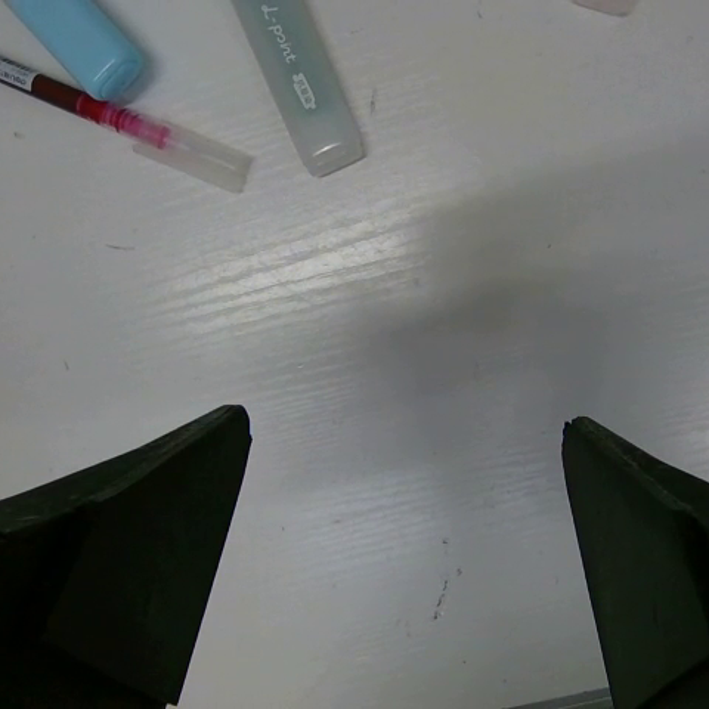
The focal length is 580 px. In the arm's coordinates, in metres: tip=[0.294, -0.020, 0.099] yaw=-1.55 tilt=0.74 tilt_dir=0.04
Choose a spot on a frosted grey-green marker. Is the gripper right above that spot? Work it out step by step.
Frosted grey-green marker: at (282, 33)
Where the gripper would land: (416, 369)
Offset right in the image ~ -0.049 m
Offset up in the image ~ 0.127 m
Image right, in the arm's axes = (cos(yaw), sin(yaw)) = (cos(-1.55), sin(-1.55)) = (0.021, -1.000)
Image up, in the arm's axes = (-sin(yaw), cos(yaw)) = (1.000, 0.021)
Move = offset right * image right + offset up * image up = -0.049 * (0.021, -1.000) + 0.127 * (1.000, 0.021) = (0.126, 0.052) m
Goal = tip + move = (0.294, -0.020) + (0.126, 0.052) = (0.420, 0.032) m
Distance to move = sqrt(0.126**2 + 0.052**2) = 0.136 m
Lined up (within 0.02 m)? 0.136 >= 0.02, so no
